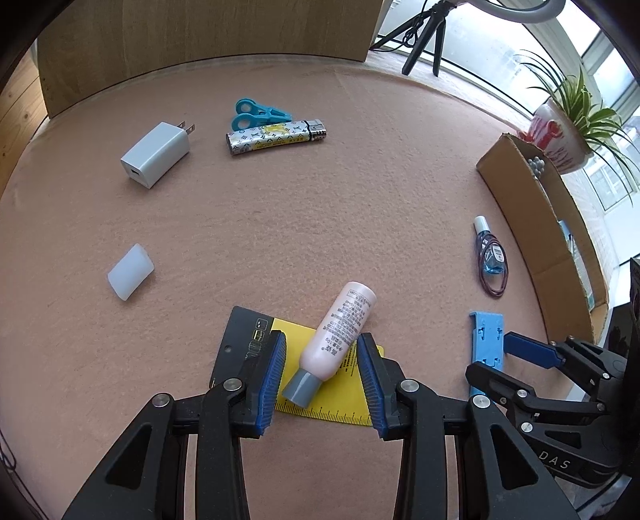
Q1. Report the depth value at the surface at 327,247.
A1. 15.5 centimeters

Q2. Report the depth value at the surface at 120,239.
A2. 12.4 centimeters

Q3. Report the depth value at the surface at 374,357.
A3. 9.4 centimeters

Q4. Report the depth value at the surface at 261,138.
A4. 16.4 centimeters

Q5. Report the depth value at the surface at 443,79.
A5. 37.2 centimeters

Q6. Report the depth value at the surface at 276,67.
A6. 23.0 centimeters

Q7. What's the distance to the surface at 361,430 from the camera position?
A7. 12.1 centimeters

